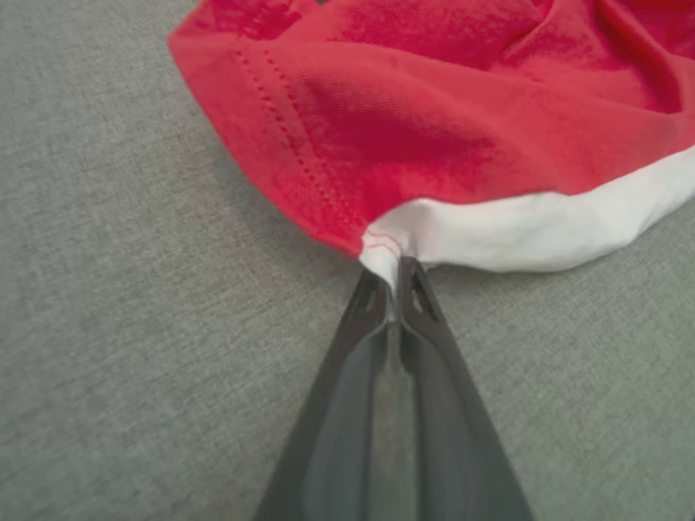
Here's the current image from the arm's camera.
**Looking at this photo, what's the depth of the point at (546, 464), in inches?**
About 3.7 in from the camera.

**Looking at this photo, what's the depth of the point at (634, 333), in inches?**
About 4.5 in from the camera.

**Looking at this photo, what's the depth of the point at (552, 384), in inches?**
About 4.0 in from the camera.

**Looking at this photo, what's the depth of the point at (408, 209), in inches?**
About 3.9 in from the camera.

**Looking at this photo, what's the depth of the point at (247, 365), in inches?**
About 3.6 in from the camera.

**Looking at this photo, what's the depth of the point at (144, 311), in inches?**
About 3.7 in from the camera.

